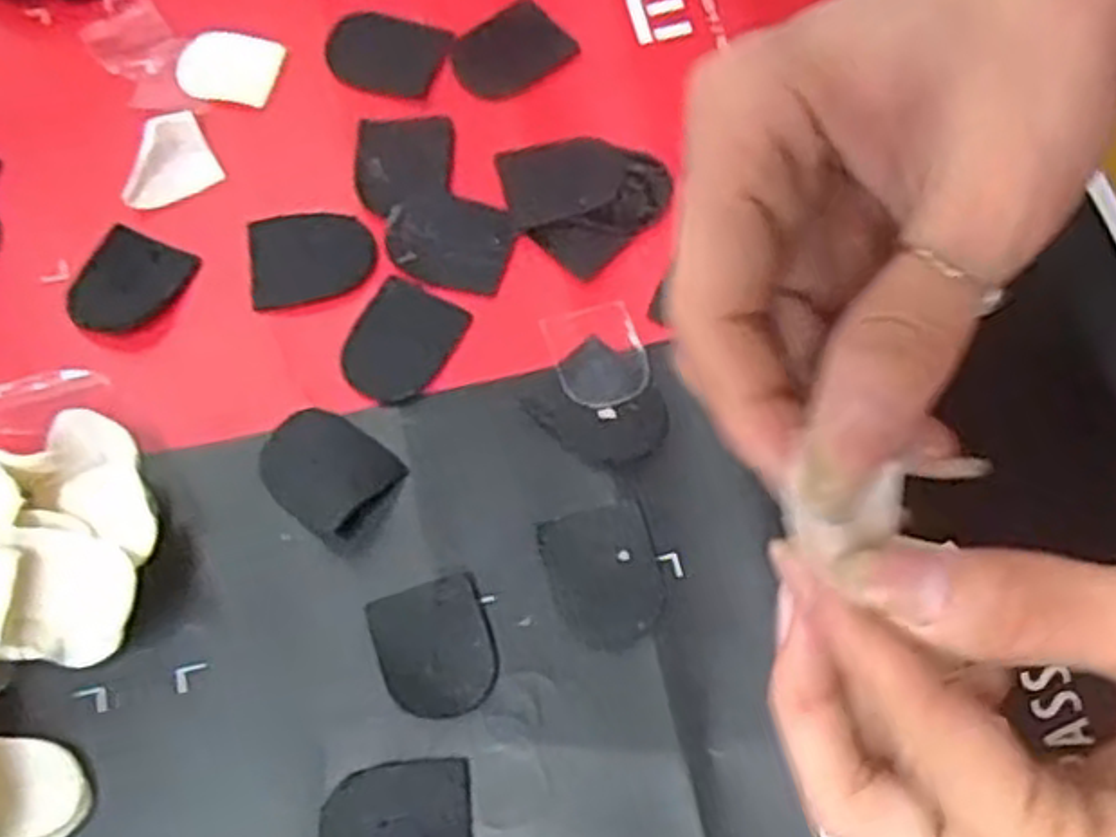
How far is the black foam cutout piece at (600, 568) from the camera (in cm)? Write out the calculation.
Edges: (580, 510), (624, 651)
Real span ≈ 3.6 cm
Span in the image = √((624 - 580)² + (651 - 510)²) = 148 px
Focal length ≈ 1080 px
Distance from the camera = focal length · real span / span in the image = 1080 · 3.6 / 148 = 26.3 cm
